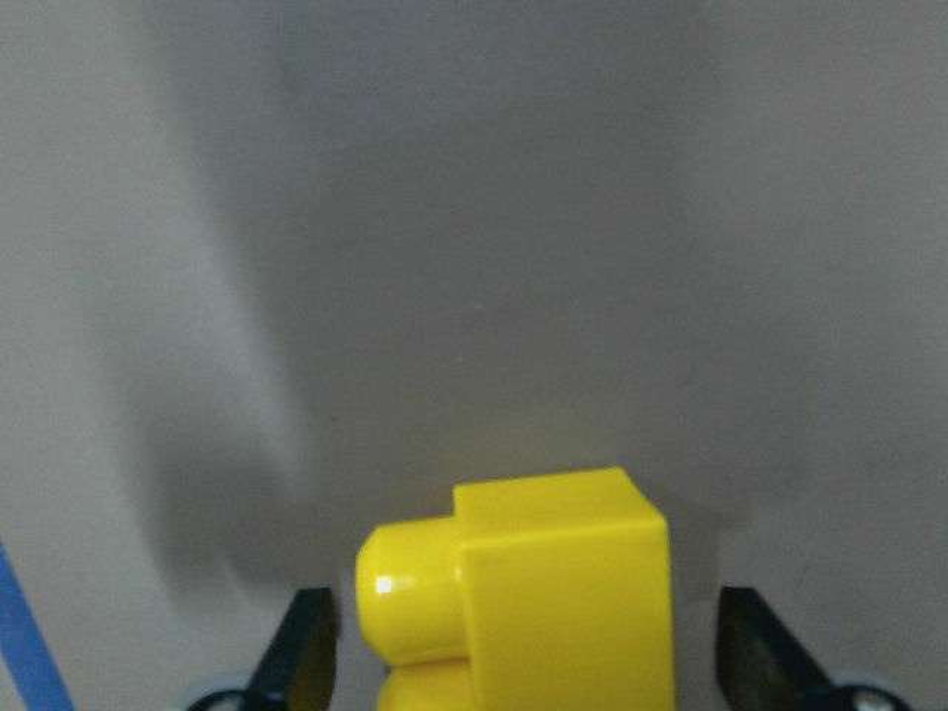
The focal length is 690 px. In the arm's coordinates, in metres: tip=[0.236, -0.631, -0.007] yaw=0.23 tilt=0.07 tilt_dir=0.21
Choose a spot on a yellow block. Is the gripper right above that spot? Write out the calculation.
Yellow block: pixel (538, 588)
Where the gripper would land: (531, 604)
Offset right in the picture ≈ -0.003 m
Offset up in the picture ≈ 0.020 m
Picture right, in the arm's axes = (cos(yaw), sin(yaw)) = (cos(0.23), sin(0.23)) = (0.974, 0.228)
Picture up, in the arm's axes = (-sin(yaw), cos(yaw)) = (-0.228, 0.974)
Move = offset right * picture right + offset up * picture up = -0.003 * (0.974, 0.228) + 0.020 * (-0.228, 0.974) = (-0.007, 0.019) m
New position = tip + move = (0.236, -0.631) + (-0.007, 0.019) = (0.229, -0.612) m
Length of the move = sqrt((-0.007)^2 + 0.019^2) = 0.02025 m
Lined up (within 0.02 m)? 0.02025 >= 0.02, so no
